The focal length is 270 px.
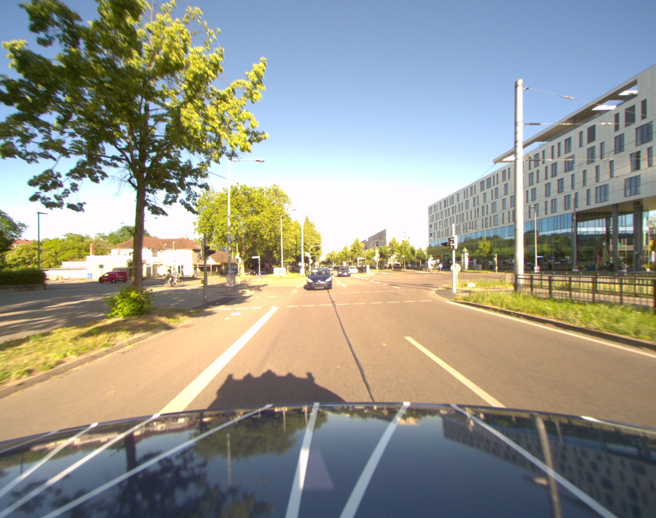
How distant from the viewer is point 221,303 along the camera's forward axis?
13.2 m

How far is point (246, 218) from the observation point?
129 feet

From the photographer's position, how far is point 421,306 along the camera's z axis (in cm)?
1046

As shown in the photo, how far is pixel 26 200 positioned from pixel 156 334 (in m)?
4.76

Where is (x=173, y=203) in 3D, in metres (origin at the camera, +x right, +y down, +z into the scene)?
(-5.72, -2.05, 9.64)

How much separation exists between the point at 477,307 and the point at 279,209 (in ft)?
122

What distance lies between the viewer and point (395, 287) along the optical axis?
18569 millimetres

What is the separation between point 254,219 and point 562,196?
56843mm

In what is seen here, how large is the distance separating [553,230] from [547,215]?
3380 mm

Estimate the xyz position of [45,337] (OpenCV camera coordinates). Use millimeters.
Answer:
(-7010, 1950, 6206)

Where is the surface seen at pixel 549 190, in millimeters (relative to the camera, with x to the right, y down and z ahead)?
(44821, -13761, 56776)

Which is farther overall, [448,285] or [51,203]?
[448,285]

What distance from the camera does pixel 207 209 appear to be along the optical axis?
41.1 meters

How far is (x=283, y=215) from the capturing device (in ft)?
135

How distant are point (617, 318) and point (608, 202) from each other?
181 ft

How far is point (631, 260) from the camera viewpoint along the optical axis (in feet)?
140

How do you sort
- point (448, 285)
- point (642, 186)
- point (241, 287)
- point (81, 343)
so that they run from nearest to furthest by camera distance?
point (81, 343), point (448, 285), point (241, 287), point (642, 186)

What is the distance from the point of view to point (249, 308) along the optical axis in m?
11.6

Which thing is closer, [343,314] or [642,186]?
[343,314]

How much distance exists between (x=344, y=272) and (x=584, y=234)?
149ft

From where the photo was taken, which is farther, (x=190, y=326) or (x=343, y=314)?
(x=343, y=314)

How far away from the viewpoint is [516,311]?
7.79 m

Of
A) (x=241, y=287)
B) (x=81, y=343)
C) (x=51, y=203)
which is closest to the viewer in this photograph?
(x=81, y=343)
